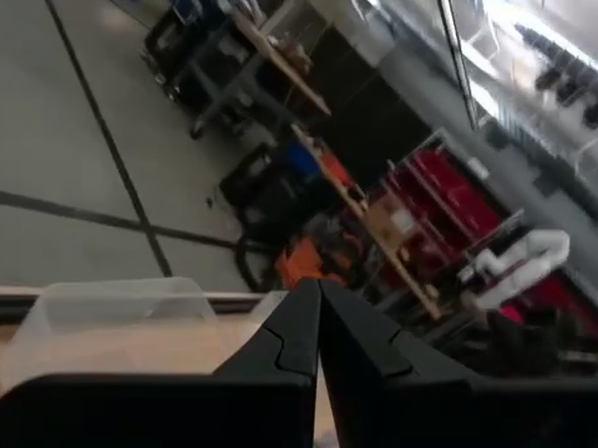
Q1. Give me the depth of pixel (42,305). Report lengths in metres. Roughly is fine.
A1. Around 0.3 m.

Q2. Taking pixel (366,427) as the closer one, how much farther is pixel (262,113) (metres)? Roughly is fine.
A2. I'd say 4.0 m.

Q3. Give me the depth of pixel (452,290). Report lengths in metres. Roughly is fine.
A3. Around 2.7 m.

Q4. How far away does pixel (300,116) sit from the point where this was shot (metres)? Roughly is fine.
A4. Around 4.3 m.

